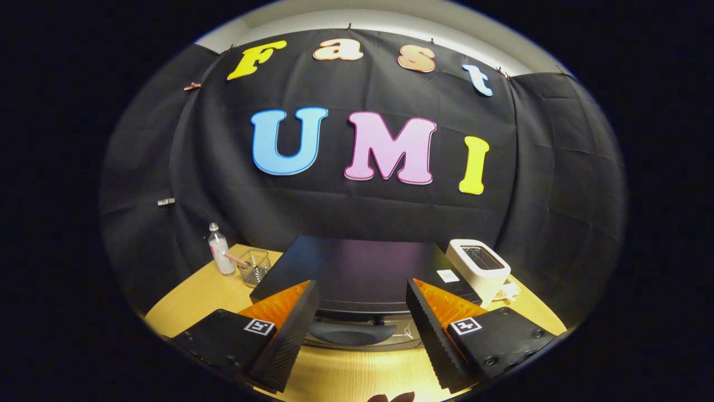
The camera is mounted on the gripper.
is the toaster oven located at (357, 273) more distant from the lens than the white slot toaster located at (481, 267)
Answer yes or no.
no

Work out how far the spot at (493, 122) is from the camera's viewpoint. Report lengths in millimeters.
It's 677 millimeters away.

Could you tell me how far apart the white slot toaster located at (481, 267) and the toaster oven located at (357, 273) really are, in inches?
It comes to 11.3 inches.

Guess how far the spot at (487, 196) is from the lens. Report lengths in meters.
Estimated at 0.754 meters.

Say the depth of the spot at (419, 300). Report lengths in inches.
About 4.0 inches from the camera.

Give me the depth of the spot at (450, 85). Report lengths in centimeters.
It's roughly 62.0 centimeters from the lens.

